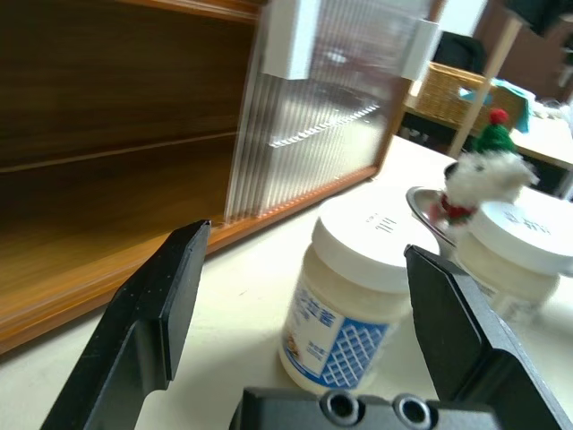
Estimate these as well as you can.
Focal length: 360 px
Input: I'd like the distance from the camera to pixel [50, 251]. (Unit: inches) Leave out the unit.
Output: 8.5
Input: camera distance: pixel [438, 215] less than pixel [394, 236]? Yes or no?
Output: No
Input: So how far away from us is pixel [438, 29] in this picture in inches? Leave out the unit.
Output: 14.8
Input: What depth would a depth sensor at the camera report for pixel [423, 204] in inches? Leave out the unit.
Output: 15.7
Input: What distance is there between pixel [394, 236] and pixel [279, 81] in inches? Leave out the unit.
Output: 5.1
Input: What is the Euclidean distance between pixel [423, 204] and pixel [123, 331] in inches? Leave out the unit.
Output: 15.1
